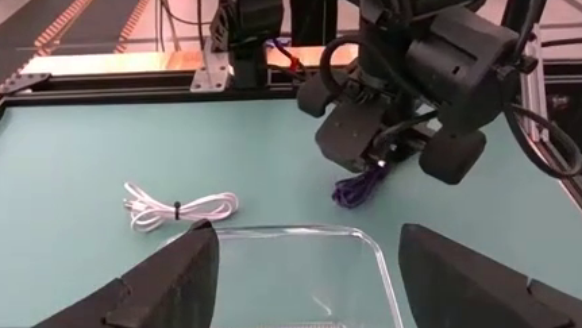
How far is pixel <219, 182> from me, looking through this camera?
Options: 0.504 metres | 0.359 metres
0.504 metres
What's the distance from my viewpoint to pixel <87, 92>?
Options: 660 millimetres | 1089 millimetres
660 millimetres
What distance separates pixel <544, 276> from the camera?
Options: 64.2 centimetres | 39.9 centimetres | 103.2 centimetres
39.9 centimetres
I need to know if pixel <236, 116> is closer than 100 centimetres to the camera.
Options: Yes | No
Yes
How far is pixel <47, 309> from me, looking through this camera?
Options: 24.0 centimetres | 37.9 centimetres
37.9 centimetres
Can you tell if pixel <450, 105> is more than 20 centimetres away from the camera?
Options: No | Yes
Yes
